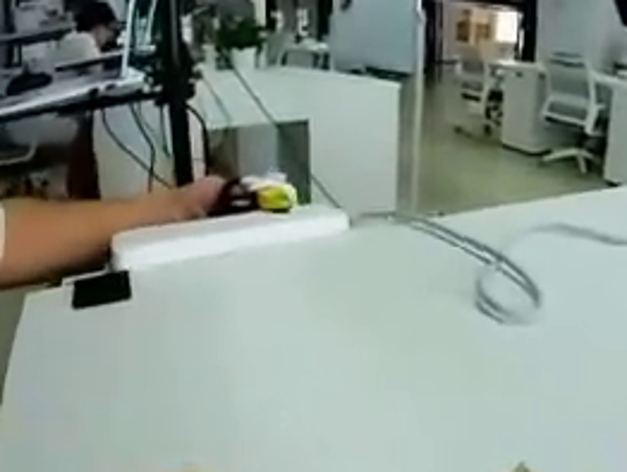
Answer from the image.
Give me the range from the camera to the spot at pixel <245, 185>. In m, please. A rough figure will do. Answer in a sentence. The camera is separated from the spot at pixel <245, 185> by 0.56 m.
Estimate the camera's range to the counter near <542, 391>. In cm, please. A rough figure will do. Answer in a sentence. From where the picture was taken, the counter near <542, 391> is about 26 cm away.
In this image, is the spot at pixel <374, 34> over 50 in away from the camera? Yes.
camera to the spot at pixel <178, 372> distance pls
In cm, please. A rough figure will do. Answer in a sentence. The z-distance from the camera to the spot at pixel <178, 372> is 29 cm.
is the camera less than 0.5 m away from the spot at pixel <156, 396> Yes.
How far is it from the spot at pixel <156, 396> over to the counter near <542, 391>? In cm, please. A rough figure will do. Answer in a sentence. The Euclidean distance from the spot at pixel <156, 396> to the counter near <542, 391> measures 22 cm.
